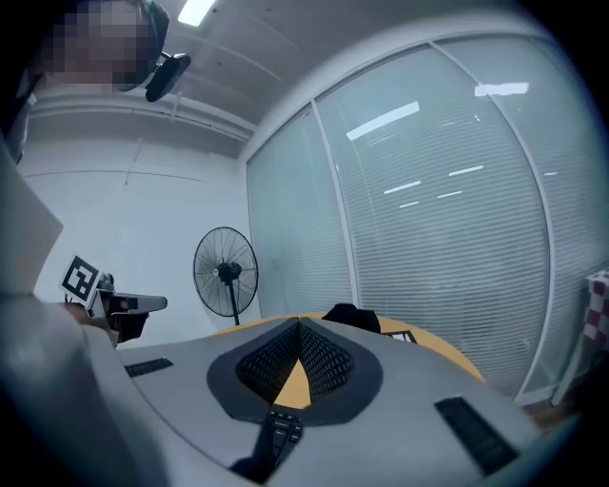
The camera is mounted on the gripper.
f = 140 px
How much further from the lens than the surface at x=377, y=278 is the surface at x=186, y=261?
The surface at x=186, y=261 sits 37.2 cm further back.
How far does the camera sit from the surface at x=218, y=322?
Close to 112.5 cm.
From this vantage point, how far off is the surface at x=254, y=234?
Roughly 139.4 cm.
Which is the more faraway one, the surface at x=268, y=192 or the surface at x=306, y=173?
That would be the surface at x=268, y=192.
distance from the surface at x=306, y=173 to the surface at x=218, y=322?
Roughly 148.2 cm.
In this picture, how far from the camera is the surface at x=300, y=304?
Depth: 103.2 cm.
